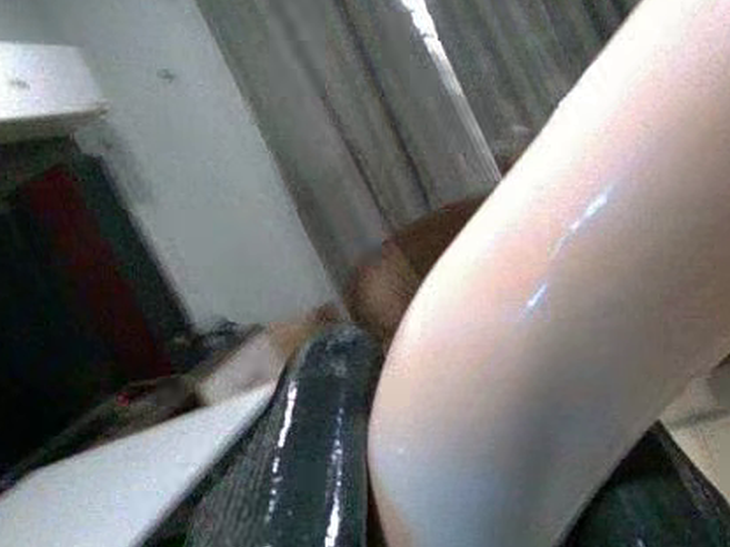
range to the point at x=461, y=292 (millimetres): 63
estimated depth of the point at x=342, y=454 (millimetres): 62
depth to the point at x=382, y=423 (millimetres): 65
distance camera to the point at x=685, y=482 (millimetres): 60
